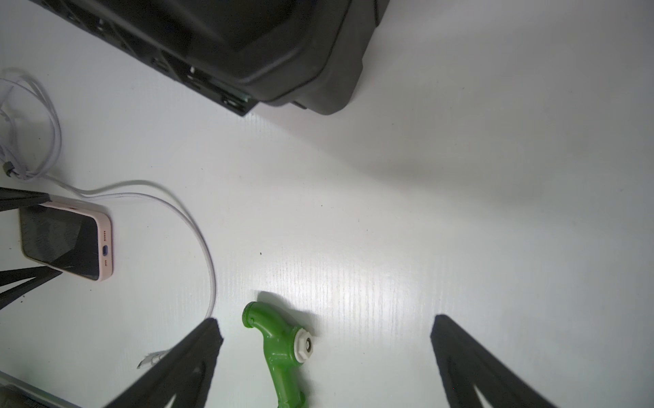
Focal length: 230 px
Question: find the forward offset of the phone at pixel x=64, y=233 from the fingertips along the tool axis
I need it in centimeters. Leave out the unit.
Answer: 16.8

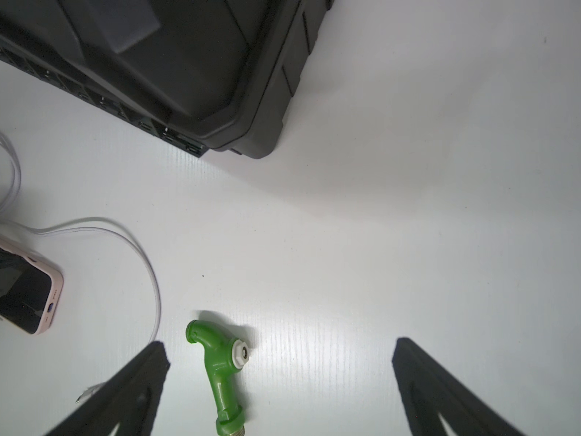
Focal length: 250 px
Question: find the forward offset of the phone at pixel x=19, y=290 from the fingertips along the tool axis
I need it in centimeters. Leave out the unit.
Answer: 16.9

